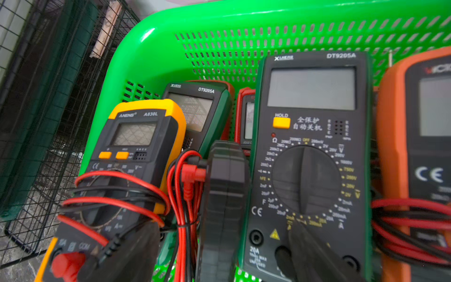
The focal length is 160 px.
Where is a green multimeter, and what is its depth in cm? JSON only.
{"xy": [309, 146], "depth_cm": 11.5}
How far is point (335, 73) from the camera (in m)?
0.123
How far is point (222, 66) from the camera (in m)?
0.199
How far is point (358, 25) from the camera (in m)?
0.129
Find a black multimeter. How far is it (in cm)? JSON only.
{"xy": [224, 190], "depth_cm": 9.2}
